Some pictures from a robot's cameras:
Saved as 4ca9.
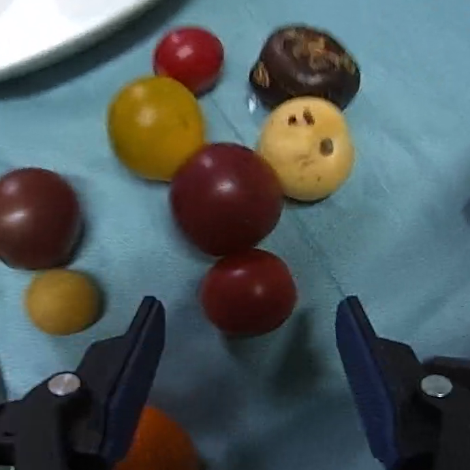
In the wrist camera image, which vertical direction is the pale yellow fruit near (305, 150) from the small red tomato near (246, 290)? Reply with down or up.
Up
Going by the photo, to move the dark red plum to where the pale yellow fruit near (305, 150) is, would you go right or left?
Right
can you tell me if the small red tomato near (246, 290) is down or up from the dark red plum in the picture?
Down
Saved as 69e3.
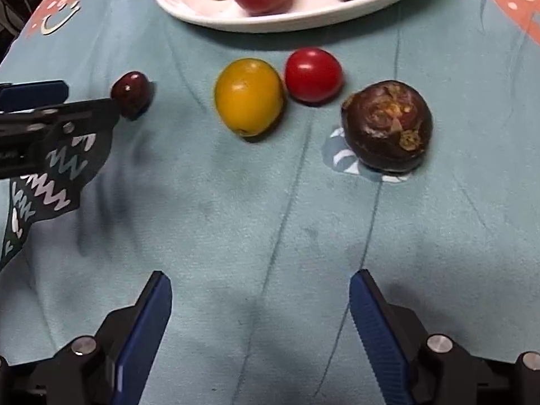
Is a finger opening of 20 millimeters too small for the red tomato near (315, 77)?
Yes
